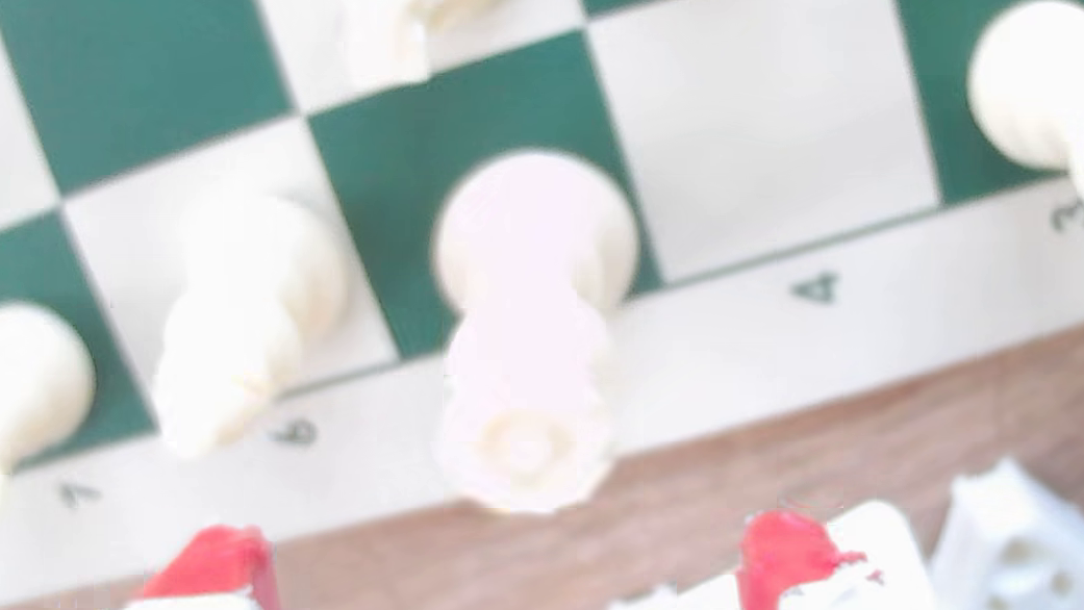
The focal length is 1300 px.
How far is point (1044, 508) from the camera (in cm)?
17.9
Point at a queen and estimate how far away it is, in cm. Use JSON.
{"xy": [530, 356], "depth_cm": 12.7}
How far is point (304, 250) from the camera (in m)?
0.158
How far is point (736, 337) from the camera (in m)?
0.173
